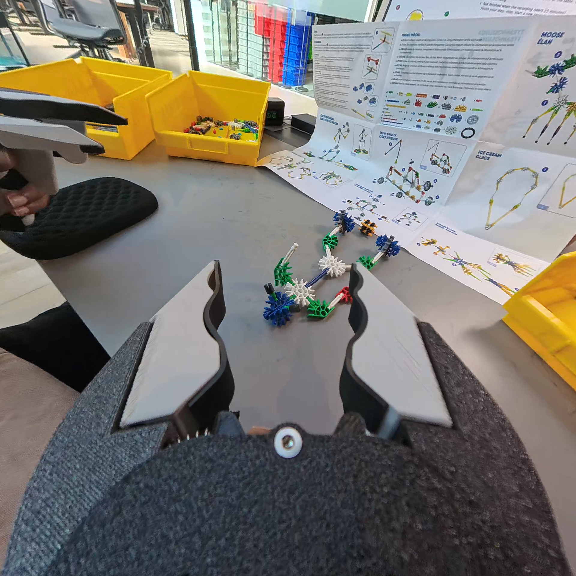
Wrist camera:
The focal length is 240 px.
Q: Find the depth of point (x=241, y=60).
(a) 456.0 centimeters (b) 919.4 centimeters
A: a
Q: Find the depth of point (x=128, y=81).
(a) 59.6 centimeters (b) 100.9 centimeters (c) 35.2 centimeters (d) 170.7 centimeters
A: a
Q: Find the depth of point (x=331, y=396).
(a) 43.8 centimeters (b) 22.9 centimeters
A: b
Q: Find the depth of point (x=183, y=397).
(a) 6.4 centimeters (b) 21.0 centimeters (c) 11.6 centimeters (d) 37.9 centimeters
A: a
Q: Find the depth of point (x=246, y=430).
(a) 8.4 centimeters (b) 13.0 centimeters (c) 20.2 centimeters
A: c
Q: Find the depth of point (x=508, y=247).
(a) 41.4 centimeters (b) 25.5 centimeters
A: a
